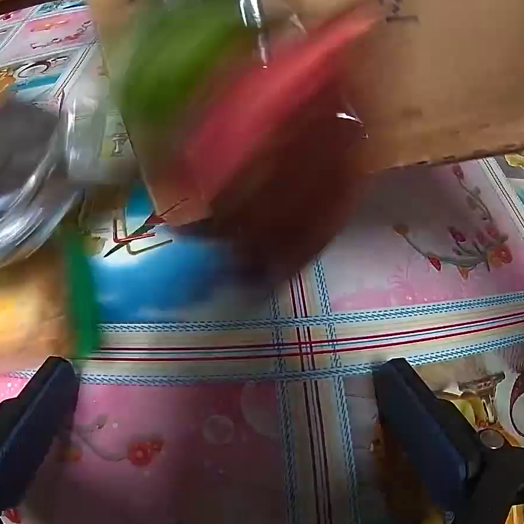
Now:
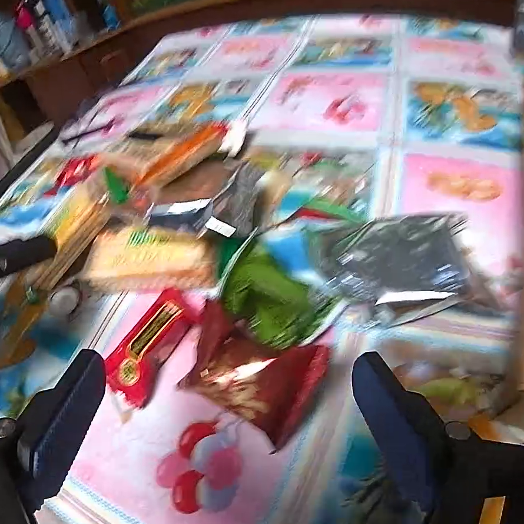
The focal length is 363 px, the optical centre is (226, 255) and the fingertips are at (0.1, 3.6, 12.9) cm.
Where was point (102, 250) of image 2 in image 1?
out of view
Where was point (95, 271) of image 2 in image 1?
out of view
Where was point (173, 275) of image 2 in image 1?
[4, 354]
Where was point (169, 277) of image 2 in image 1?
out of view
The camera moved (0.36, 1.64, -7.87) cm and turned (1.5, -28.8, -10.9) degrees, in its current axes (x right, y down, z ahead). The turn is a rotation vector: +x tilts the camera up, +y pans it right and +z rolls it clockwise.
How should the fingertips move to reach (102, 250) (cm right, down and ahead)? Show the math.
Same point in image 1: out of view, so can't triangulate
Depth by eye ~ 21.7 cm
Right of the camera ~ -7.7 cm
Down from the camera ~ -0.3 cm
Offset = (right, down, depth) - fingertips = (-7.7, -0.3, 21.7) - (0.1, 3.6, 12.9) = (-7.8, -3.9, 8.8) cm
Is that point where the fingertips would close? no
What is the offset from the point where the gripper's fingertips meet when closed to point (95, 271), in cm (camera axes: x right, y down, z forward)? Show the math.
Same point in image 1: out of view, so can't triangulate
Depth by eye ~ 21.1 cm
Right of the camera ~ -8.0 cm
Down from the camera ~ 0.9 cm
Offset = (right, down, depth) - fingertips = (-8.0, 0.9, 21.1) - (0.1, 3.6, 12.9) = (-8.1, -2.7, 8.2) cm
Is that point where the fingertips would close? no
